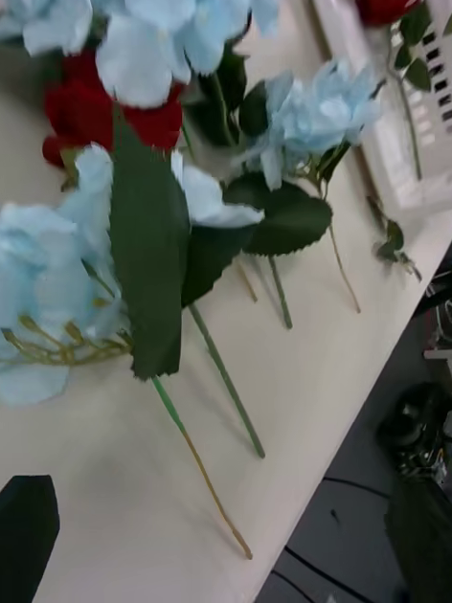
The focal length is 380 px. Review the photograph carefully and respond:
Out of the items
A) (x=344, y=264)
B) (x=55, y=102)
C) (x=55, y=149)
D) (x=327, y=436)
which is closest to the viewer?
(x=55, y=102)

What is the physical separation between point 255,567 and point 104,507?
6.15 inches

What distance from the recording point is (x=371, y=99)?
10.96 inches

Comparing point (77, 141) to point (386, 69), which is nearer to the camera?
point (77, 141)

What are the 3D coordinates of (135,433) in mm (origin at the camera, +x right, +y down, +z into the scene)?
(-60, 88, 249)

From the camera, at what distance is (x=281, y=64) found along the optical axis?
427 millimetres

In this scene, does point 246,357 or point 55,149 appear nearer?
point 55,149

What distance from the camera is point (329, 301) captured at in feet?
1.43

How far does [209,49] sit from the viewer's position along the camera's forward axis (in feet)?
0.62

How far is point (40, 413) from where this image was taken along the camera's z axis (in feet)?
0.69

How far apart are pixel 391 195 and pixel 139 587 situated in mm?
511

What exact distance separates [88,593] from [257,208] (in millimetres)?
276

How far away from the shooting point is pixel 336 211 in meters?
0.47

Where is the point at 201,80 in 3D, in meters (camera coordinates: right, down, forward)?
(-0.020, -0.184, 0.308)

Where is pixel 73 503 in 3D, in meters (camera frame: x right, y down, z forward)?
(-0.089, 0.118, 0.217)

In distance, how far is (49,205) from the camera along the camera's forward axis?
0.23m

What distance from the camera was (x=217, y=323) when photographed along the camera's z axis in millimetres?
311

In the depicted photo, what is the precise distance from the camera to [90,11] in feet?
0.54

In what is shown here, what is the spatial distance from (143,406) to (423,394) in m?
2.28

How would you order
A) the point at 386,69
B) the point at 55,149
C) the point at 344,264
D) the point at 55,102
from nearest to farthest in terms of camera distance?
1. the point at 55,102
2. the point at 55,149
3. the point at 344,264
4. the point at 386,69

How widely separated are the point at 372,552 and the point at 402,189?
1.91 m

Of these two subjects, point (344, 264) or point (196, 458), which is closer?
point (196, 458)

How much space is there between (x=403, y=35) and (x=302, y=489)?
66.9 centimetres
